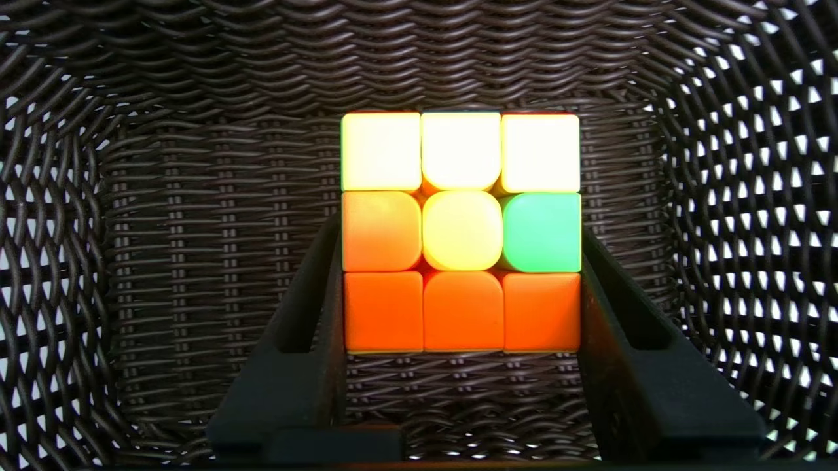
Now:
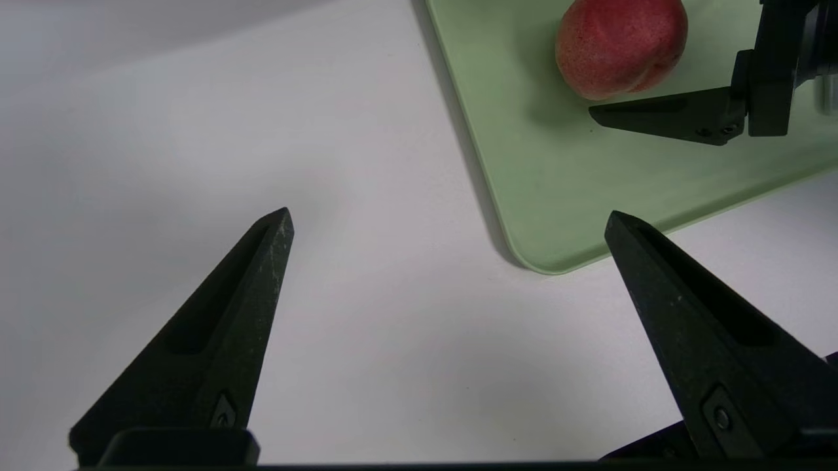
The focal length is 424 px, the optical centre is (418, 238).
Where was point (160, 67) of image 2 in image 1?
out of view
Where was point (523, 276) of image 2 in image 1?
out of view
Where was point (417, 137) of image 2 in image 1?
out of view
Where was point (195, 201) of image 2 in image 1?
out of view
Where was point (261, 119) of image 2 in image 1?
out of view
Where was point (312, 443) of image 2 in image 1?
out of view
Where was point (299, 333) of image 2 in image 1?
out of view
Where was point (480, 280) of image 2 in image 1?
out of view
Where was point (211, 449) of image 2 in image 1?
on the gripper
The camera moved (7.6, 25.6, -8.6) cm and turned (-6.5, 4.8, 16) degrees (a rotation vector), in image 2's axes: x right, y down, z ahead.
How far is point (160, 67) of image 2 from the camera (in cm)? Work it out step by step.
In image 1: out of view, so can't triangulate
Depth ≈ 26.6 cm
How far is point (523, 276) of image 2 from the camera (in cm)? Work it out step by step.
In image 1: out of view, so can't triangulate
Depth ≈ 29.6 cm
